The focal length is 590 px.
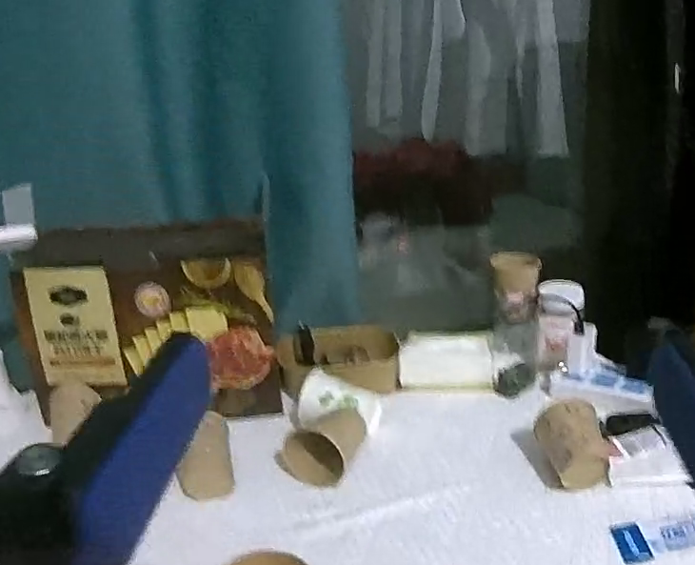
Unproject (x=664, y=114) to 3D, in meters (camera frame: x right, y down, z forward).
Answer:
(0.664, -0.336, 1.063)

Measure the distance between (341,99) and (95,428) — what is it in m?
0.665

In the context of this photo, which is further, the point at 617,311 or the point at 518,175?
the point at 617,311

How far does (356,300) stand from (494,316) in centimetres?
20.8

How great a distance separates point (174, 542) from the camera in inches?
20.55

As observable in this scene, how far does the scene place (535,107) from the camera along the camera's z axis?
3.589ft

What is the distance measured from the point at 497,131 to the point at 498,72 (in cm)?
11.6

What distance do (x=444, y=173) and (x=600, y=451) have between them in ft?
2.250

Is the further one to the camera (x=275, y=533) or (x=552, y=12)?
(x=552, y=12)

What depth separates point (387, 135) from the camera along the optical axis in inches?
40.60

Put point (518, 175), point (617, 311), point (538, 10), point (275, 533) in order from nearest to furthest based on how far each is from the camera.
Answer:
1. point (275, 533)
2. point (538, 10)
3. point (518, 175)
4. point (617, 311)

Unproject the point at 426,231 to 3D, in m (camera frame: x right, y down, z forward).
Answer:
(0.155, -0.100, 1.131)

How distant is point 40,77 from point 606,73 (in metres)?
1.082

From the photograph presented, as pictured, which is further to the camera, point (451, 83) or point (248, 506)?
point (451, 83)

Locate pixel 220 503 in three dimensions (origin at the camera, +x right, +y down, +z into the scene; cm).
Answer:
(-13.8, 23.7, 58.3)

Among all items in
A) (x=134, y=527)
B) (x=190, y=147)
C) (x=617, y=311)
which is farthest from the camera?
(x=617, y=311)

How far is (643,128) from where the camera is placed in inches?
44.98

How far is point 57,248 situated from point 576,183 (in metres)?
1.022

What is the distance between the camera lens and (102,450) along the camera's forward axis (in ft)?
0.273

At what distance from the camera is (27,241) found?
58.3 centimetres

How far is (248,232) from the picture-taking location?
0.675m

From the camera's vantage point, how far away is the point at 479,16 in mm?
991

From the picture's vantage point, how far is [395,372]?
0.779 meters
